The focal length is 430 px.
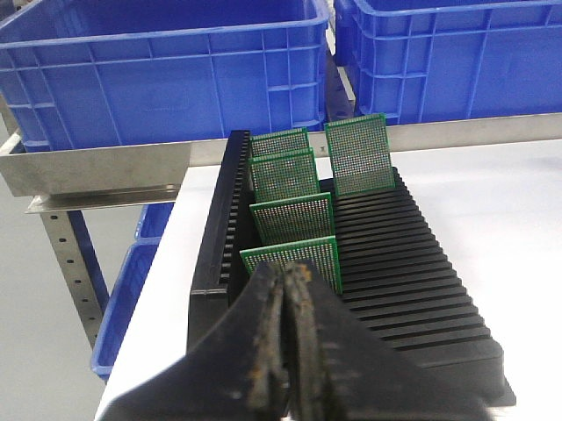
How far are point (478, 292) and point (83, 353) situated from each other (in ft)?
4.025

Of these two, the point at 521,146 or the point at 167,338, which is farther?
the point at 521,146

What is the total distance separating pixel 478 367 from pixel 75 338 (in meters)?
1.327

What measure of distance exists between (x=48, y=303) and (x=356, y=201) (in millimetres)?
1380

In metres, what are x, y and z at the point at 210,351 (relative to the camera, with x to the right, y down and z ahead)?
(-0.012, 0.026, 0.071)

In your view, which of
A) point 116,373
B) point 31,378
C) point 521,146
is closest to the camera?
point 116,373

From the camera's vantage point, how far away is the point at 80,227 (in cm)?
80.3

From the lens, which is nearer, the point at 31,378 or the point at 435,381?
the point at 435,381

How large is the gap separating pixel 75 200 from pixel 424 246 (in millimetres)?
500

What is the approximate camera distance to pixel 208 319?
23.2cm

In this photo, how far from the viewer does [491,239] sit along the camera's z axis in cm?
40.7

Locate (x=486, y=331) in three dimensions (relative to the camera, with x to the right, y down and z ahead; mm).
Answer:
(126, 86, 267)

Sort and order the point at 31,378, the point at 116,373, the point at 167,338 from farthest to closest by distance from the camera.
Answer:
the point at 31,378 > the point at 167,338 > the point at 116,373

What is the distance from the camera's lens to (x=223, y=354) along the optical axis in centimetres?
7.0

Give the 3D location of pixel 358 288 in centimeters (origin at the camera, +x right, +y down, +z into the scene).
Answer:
(5.6, 7.2, 31.5)

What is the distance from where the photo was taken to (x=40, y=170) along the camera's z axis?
584mm

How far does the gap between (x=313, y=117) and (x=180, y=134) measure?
0.179 meters

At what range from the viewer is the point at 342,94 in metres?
0.657

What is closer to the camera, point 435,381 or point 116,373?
point 435,381

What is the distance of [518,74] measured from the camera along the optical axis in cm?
55.0

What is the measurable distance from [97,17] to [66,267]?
46.1 cm

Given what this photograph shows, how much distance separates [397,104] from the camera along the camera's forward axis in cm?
56.8

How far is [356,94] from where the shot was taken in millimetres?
616
